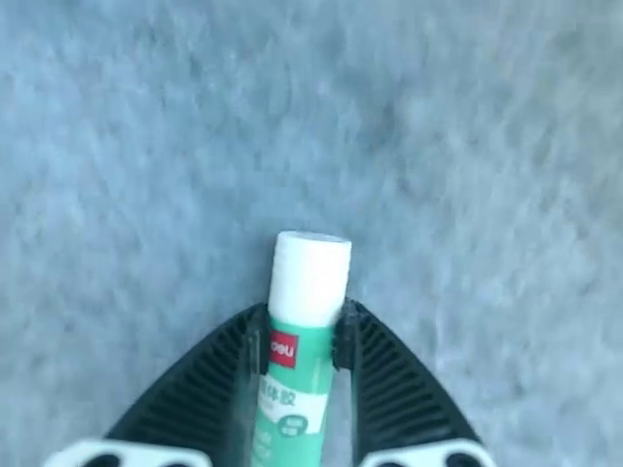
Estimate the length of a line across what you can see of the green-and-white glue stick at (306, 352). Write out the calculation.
True size ~ 1.6 cm
Edge pixels: (271, 348), (331, 356)
Size in pixels = sqrt((331 - 271)**2 + (356 - 348)**2) = 61 px
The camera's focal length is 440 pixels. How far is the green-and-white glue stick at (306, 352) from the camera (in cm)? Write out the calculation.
Depth = focal length * true size / size in pixels = 440 * 1.6 / 61 = 11.5 cm
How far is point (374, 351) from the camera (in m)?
0.101
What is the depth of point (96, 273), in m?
0.122
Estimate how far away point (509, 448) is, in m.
0.132
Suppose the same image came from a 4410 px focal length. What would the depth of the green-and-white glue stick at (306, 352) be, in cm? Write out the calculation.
Depth = focal length * true size / size in pixels = 4410 * 1.6 / 61 = 115.7 cm
